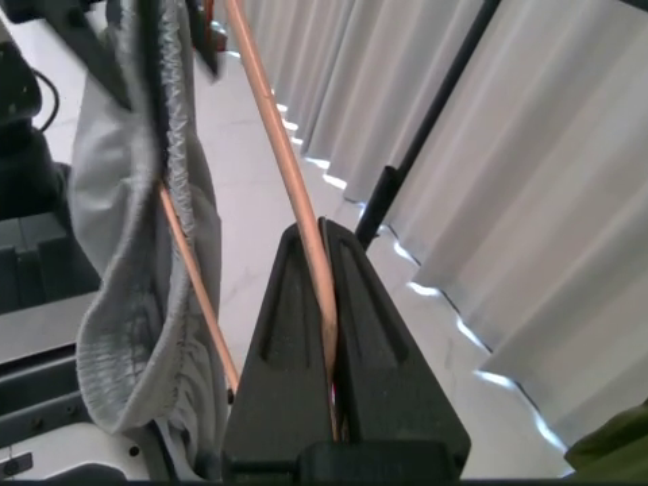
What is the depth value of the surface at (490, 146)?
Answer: 1.46 m.
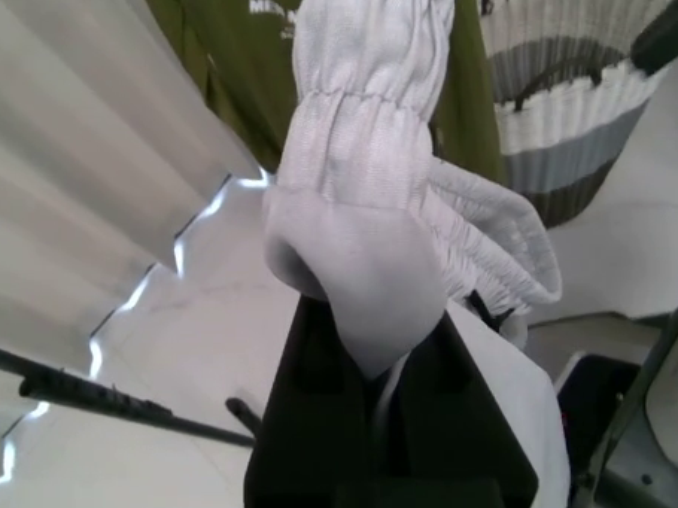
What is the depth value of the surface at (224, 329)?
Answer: 1.41 m.
